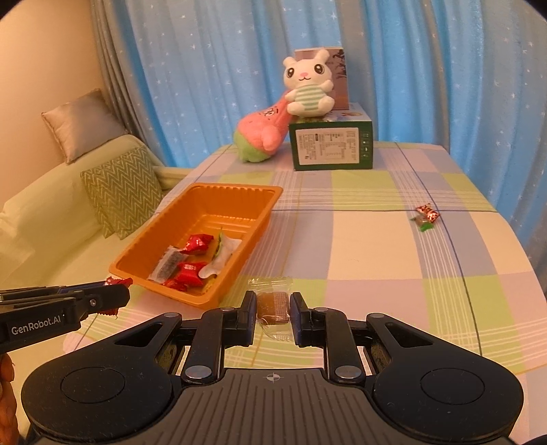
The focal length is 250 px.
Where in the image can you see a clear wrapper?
[272, 305]

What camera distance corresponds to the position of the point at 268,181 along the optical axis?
615mm

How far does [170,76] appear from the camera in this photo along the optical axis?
3.513 feet

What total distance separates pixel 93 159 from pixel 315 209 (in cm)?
125.3

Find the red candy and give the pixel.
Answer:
[118, 281]

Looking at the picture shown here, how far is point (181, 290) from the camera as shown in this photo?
0.371 meters

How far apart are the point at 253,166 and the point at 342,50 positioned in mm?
419

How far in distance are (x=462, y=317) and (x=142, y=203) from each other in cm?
136.8

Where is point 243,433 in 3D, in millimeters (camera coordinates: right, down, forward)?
(-6, 38, 38)

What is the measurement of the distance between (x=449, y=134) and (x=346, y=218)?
1.817 feet

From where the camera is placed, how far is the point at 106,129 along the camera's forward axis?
1176mm

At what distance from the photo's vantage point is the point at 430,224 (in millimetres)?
405

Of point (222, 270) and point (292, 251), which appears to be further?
point (292, 251)

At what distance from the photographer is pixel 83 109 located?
1060 millimetres

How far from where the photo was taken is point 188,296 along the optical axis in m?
0.290

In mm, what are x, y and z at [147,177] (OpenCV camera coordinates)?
(-674, -315, 1233)

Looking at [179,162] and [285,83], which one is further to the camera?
[179,162]

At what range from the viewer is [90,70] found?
1.083 meters

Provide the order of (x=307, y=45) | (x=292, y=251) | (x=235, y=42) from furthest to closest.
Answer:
1. (x=235, y=42)
2. (x=307, y=45)
3. (x=292, y=251)
